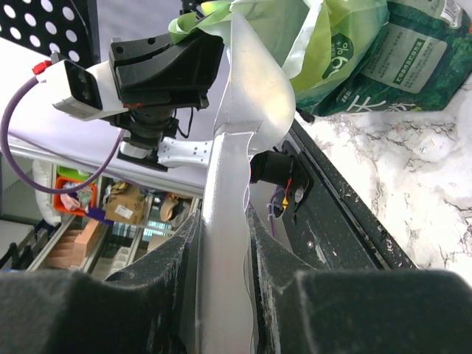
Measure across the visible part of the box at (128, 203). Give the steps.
Actual size ≈ 28.7 cm
Opposite edges: (108, 200), (144, 206)
Size in pixels = √((144 - 108)² + (206 - 200)²) = 36 px
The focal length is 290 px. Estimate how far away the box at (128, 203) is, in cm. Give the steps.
Distance = focal length · actual size / size in pixels = 290 · 28.7 / 36 = 231.2 cm
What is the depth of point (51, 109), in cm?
75.5
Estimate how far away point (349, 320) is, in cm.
3.0
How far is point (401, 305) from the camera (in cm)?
3.1
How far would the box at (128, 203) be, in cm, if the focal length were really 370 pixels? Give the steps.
Distance = focal length · actual size / size in pixels = 370 · 28.7 / 36 = 295.0 cm
